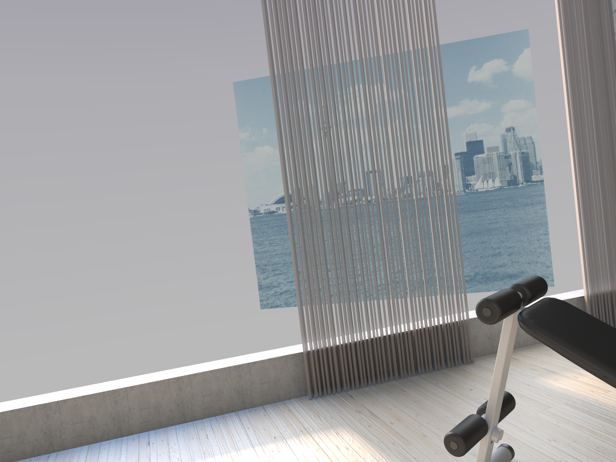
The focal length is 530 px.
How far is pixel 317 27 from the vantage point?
3.08m

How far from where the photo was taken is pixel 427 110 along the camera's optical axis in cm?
330

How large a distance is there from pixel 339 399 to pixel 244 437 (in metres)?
0.61

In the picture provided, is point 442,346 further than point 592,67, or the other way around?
point 592,67

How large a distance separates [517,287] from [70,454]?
230cm

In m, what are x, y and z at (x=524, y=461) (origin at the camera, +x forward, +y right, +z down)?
(2.10, 0.85, 0.90)

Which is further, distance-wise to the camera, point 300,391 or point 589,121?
point 589,121

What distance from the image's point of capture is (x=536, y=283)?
6.09ft

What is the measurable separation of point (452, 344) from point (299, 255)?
1200mm

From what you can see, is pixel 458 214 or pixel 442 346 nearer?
pixel 442 346

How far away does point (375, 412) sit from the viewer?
276 centimetres

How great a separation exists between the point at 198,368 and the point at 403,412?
1.16 metres

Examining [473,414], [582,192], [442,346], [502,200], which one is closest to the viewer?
[473,414]

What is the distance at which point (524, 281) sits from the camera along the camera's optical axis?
184 centimetres

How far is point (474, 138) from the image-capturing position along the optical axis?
31.1 metres

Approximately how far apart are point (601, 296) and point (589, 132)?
3.71 feet

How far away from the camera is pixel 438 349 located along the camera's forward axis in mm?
3390

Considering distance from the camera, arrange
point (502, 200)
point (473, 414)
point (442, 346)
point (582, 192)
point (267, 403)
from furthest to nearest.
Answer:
1. point (502, 200)
2. point (582, 192)
3. point (442, 346)
4. point (267, 403)
5. point (473, 414)

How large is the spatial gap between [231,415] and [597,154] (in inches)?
117

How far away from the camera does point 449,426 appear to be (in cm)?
249

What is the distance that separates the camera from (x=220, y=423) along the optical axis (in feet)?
9.41

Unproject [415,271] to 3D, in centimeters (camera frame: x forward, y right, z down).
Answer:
(325, 65, 24)

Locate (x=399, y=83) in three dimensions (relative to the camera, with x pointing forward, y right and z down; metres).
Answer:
(3.22, 0.55, -0.89)
